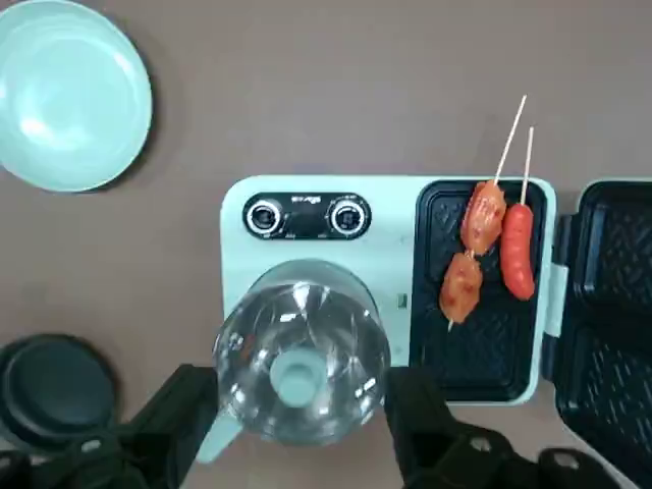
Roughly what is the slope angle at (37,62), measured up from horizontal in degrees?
5
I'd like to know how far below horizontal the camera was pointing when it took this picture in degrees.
81
